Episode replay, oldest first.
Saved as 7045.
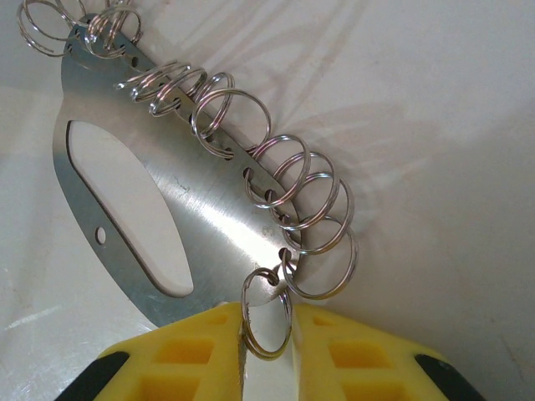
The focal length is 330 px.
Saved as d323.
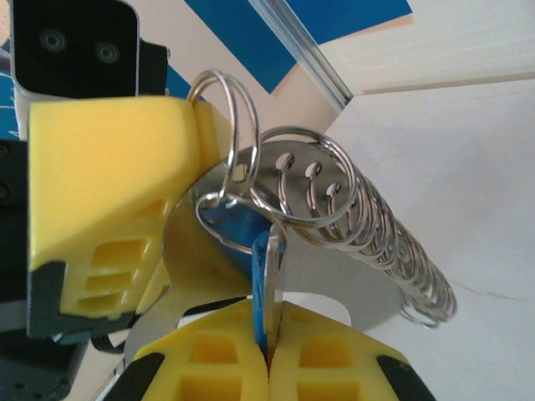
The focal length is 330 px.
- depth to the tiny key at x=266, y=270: 6.9 centimeters
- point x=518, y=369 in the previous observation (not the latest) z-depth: 7.1 centimeters
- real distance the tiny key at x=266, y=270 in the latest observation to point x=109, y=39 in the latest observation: 11.7 centimeters
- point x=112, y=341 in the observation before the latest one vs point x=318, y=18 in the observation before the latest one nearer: point x=318, y=18 in the observation before the latest one
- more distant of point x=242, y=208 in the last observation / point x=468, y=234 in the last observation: point x=468, y=234 in the last observation
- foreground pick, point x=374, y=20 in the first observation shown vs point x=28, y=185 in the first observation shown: point x=374, y=20 in the first observation shown
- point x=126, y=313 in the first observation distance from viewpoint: 13.7 centimeters
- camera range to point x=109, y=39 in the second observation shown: 13.0 centimeters
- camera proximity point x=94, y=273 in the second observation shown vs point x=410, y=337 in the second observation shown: point x=94, y=273 in the second observation shown
